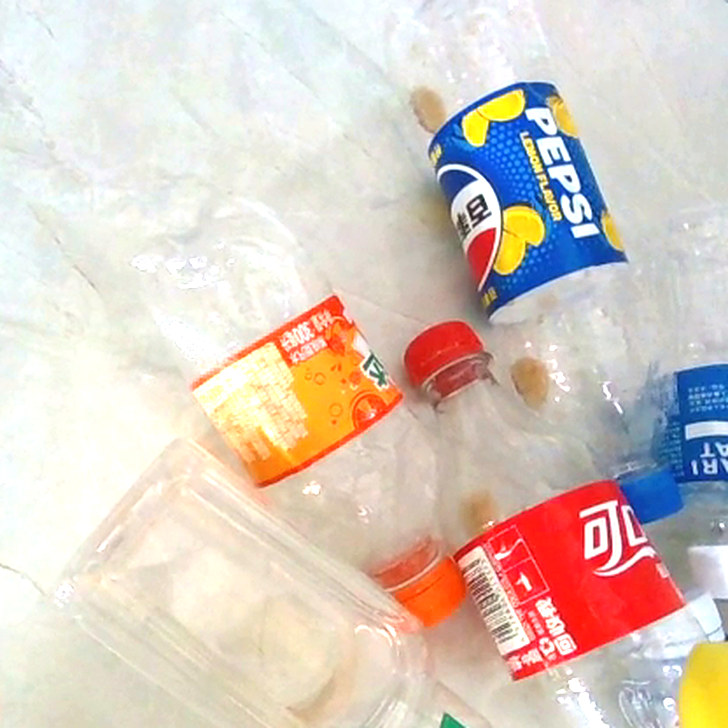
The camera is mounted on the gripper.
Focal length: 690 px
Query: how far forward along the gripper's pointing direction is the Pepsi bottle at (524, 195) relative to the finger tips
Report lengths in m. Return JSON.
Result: {"value_m": 0.195}
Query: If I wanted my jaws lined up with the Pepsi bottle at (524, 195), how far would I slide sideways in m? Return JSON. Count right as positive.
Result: {"right_m": 0.071}
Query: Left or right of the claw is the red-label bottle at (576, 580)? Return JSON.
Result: {"value": "right"}
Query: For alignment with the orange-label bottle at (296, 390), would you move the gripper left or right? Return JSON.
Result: {"value": "left"}
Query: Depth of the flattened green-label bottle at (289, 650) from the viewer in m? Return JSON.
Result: {"value_m": 0.190}
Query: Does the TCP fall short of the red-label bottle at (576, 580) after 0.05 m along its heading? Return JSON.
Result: {"value": true}
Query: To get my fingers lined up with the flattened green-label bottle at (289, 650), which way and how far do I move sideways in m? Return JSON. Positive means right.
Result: {"right_m": -0.012}
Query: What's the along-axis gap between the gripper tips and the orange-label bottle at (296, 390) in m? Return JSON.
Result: {"value_m": 0.124}
